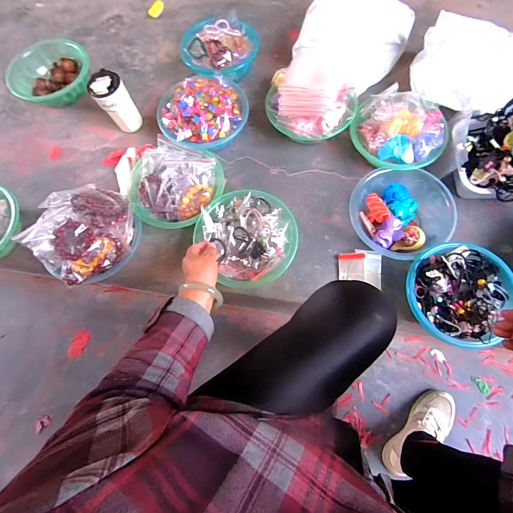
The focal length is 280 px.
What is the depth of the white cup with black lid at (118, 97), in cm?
78.0
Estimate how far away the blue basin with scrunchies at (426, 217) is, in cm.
68.8
